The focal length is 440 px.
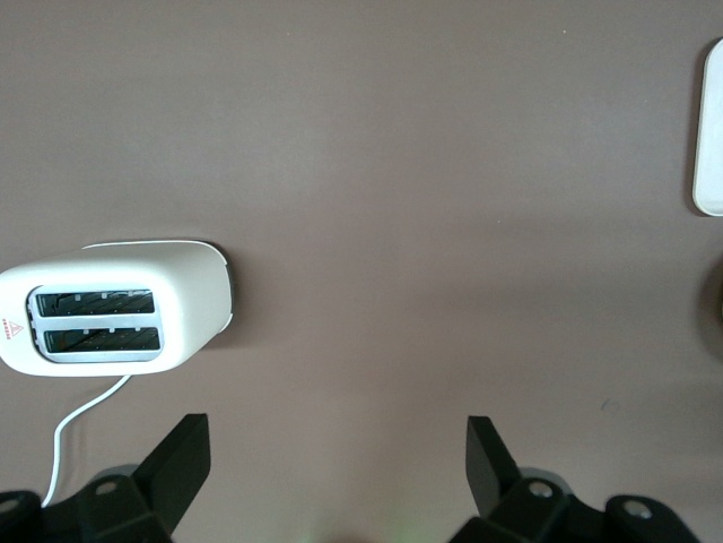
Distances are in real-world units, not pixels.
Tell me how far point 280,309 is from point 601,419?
502 mm

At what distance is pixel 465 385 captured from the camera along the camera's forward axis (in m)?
0.64

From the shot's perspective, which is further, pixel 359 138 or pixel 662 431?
pixel 662 431

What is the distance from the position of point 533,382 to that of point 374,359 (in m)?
0.24

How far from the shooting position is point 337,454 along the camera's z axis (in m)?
0.67

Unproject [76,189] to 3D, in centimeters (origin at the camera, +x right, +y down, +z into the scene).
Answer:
(-39.8, -12.0, 59.9)

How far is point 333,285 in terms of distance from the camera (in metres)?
0.62

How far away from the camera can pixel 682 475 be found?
663 mm

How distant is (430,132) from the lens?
0.57 meters

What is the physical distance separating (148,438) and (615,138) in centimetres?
79.8

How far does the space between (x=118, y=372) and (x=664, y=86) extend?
2.458 ft

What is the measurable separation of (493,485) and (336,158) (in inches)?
20.23

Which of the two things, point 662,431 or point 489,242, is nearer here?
point 489,242

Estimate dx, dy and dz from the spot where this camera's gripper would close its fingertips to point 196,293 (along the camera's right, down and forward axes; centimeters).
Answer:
(-18.4, -4.3, 33.8)

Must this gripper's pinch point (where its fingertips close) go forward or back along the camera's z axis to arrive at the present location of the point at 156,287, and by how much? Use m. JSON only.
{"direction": "forward", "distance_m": 0.298}

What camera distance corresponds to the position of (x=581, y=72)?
55.2 centimetres

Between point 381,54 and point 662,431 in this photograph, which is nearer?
point 381,54

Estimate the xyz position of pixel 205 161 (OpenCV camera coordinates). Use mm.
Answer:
(-215, -155, 586)

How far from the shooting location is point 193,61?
56.1 centimetres

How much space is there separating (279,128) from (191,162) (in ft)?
0.42

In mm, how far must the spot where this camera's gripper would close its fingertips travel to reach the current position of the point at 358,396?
499

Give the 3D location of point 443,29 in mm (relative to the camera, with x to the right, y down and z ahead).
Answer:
(98, -309, 546)

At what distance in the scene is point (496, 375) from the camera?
25.11 inches

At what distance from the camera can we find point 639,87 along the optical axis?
554 mm

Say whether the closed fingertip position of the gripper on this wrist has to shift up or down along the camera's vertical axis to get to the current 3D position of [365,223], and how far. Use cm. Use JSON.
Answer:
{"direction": "up", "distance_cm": 13.4}
